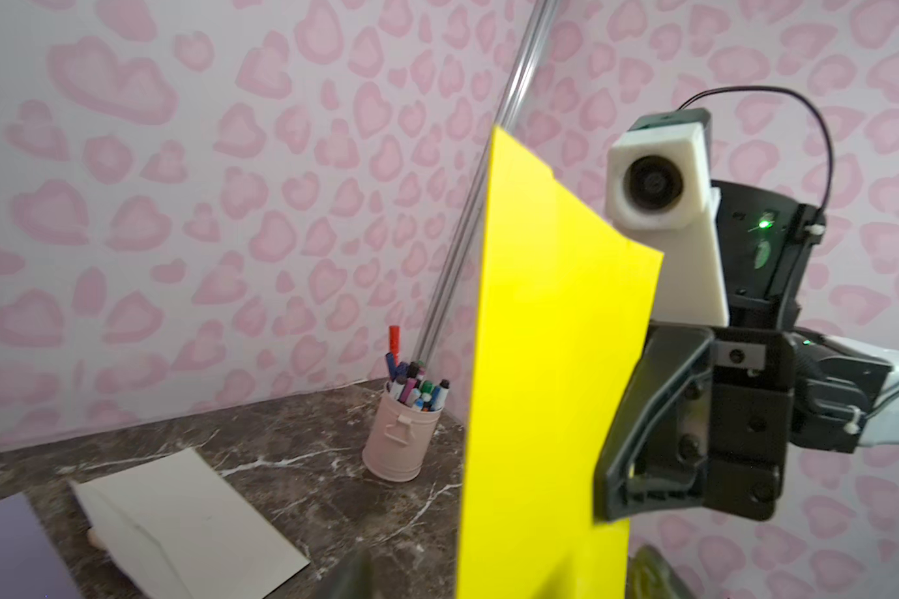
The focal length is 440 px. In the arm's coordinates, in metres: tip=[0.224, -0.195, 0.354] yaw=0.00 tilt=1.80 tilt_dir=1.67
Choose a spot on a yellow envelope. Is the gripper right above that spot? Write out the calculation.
Yellow envelope: at (552, 365)
Going straight down, the gripper lands at: (500, 568)
Error right in the image ~ -0.005 m, ignoring height (the point only appears right of the landing spot because of the viewpoint)
Error up in the image ~ 0.007 m
Image right, in the arm's axes = (cos(yaw), sin(yaw)) = (cos(0.00), sin(0.00)) = (1.000, 0.000)
Image up, in the arm's axes = (-sin(yaw), cos(yaw)) = (0.000, 1.000)
Move = error right * image right + error up * image up = -0.005 * (1.000, 0.000) + 0.007 * (0.000, 1.000) = (-0.005, 0.007) m
Goal = tip + move = (0.224, -0.195) + (-0.005, 0.007) = (0.219, -0.188) m
Length of the move = sqrt((-0.005)**2 + 0.007**2) = 0.009 m
Lined up (within 0.02 m)? 0.009 < 0.02, so yes
